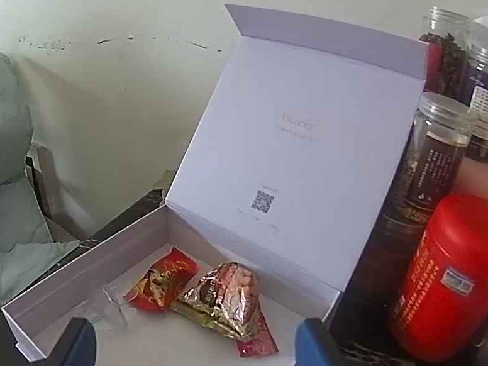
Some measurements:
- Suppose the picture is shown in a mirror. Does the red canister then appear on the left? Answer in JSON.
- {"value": "yes"}
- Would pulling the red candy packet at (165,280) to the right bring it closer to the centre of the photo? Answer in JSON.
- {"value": "yes"}
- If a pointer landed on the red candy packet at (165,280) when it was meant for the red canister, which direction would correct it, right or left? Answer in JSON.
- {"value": "right"}
